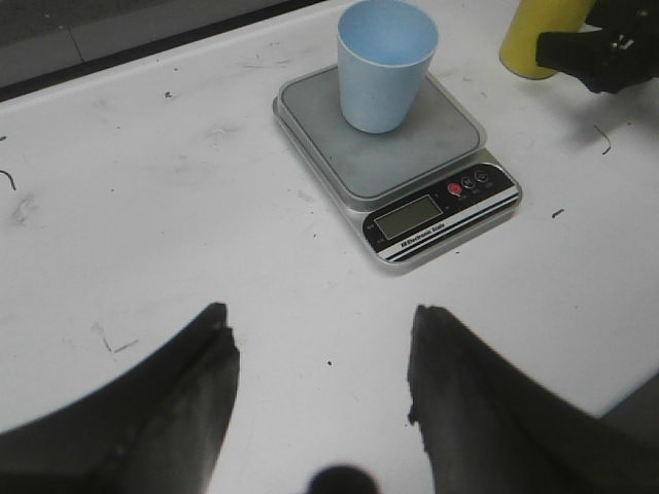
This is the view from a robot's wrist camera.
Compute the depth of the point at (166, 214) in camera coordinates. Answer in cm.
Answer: approx. 41.7 cm
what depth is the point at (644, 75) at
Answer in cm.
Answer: approx. 40.6 cm
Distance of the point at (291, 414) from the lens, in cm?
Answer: approx. 33.8 cm
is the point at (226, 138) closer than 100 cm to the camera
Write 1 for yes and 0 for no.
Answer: 1
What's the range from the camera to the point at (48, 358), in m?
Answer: approx. 0.349 m
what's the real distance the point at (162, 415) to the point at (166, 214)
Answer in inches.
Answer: approx. 14.2 in
